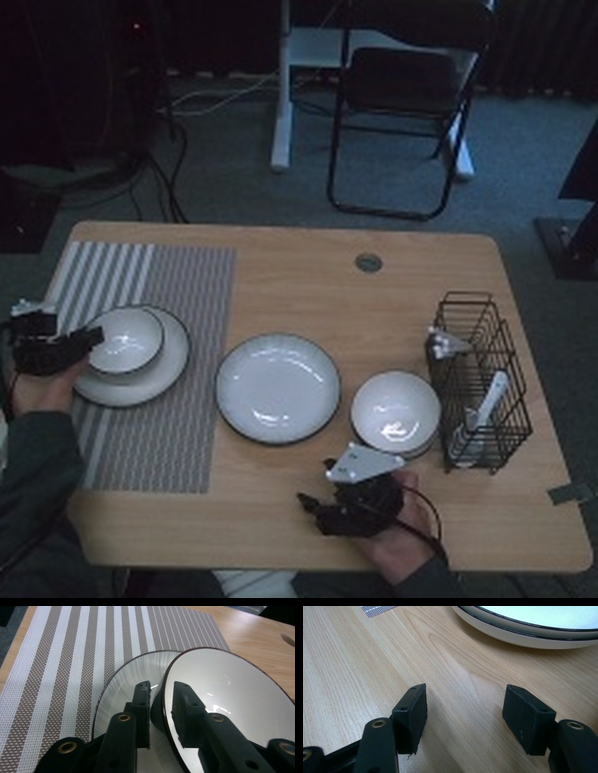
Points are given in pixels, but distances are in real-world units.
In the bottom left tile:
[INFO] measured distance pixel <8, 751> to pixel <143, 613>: 24.1 centimeters
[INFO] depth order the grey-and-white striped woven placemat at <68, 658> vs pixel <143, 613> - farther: pixel <143, 613>
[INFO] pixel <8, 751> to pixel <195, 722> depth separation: 3.1 centimeters
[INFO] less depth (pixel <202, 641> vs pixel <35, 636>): pixel <35, 636>
